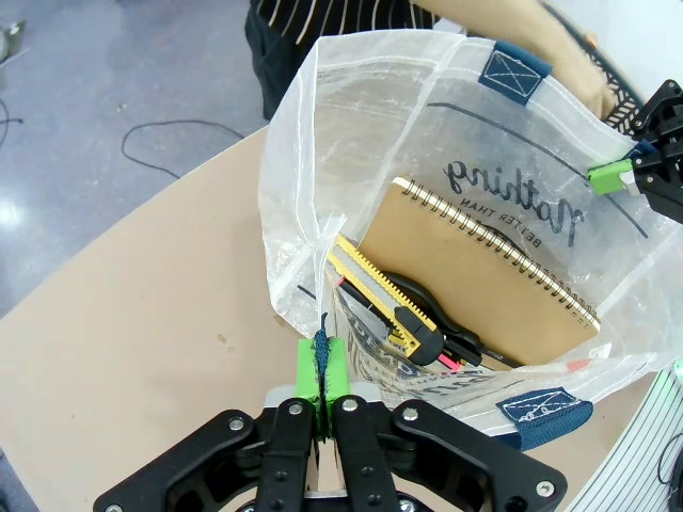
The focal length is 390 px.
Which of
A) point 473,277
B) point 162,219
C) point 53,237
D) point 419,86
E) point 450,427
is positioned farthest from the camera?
point 53,237

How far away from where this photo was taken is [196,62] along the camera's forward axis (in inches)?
61.16

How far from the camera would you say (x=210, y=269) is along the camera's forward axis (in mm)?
376

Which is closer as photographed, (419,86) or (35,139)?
(419,86)

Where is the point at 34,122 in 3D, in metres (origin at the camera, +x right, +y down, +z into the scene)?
(-1.496, -0.681, 1.373)

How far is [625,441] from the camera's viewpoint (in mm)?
380

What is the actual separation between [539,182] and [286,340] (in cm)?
26.9

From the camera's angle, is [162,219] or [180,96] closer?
[162,219]

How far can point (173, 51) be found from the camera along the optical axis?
156.0 centimetres

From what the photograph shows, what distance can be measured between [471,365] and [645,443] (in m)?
0.35

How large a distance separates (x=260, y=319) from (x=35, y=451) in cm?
31.3

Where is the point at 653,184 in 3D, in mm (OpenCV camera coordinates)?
(222, -55, 206)

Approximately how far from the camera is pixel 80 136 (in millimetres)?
1379

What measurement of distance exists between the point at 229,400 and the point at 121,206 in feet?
4.18

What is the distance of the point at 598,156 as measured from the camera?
0.771 ft

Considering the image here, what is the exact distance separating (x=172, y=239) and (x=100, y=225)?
118.6 centimetres

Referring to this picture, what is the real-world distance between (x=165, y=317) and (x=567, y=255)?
0.39 m

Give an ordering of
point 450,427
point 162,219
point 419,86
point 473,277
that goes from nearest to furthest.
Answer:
point 450,427
point 419,86
point 473,277
point 162,219

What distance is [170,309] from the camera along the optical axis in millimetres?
360

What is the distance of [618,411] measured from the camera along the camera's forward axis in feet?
1.28

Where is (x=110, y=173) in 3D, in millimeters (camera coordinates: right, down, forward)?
(-935, -358, 1351)

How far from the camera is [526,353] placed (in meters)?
0.33

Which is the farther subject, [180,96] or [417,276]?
[180,96]
